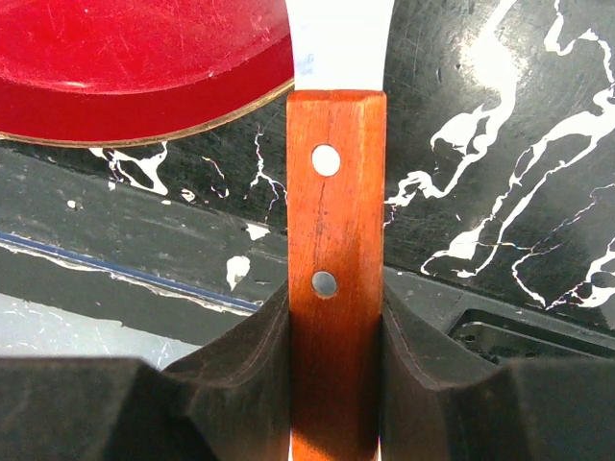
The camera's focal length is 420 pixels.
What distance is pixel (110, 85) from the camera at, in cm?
Pixel (110, 85) sits about 17.0 cm away.
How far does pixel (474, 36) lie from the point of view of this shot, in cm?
That's 13.8 cm.
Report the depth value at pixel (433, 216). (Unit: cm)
Pixel (433, 216) sits about 19.0 cm away.
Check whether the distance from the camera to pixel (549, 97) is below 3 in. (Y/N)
N.
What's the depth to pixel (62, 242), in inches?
The camera is 9.7 in from pixel (62, 242).
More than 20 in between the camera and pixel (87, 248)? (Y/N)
N.
